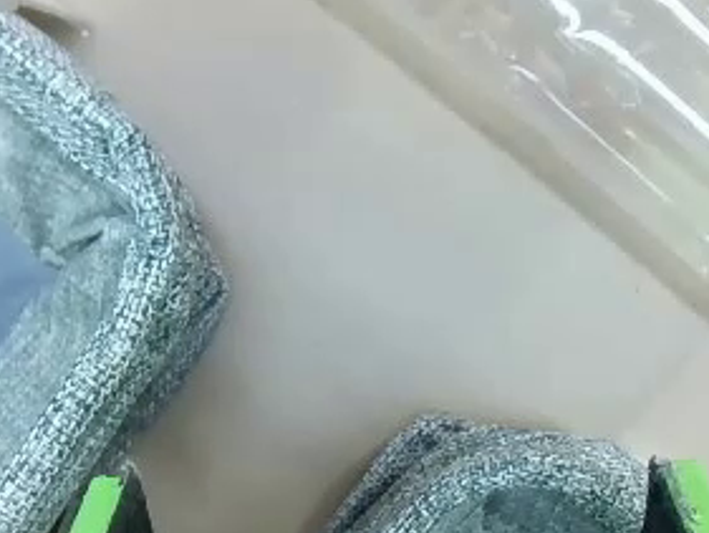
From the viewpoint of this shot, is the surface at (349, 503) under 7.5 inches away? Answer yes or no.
No
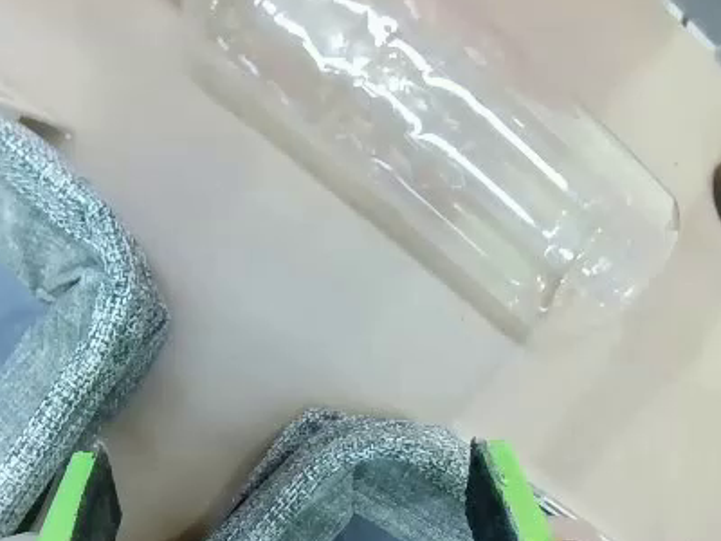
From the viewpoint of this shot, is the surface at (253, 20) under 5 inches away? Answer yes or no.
No
